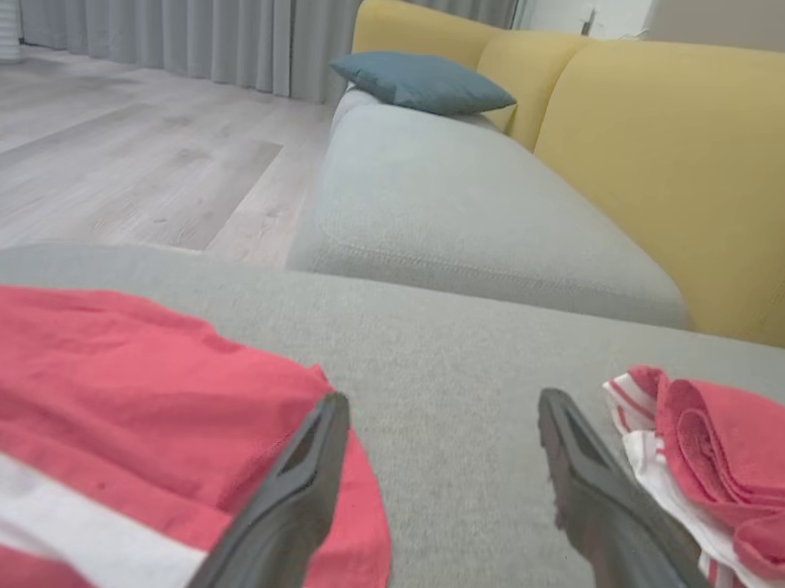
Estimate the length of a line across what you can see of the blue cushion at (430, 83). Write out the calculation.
True size ~ 64.7 cm
Endpoints: (332, 62), (514, 102)
Size in the image = sqrt((514 - 332)**2 + (102 - 62)**2) = 186 px
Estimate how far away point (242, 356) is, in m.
0.218
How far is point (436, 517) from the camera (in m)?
0.216
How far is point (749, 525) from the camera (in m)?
0.195
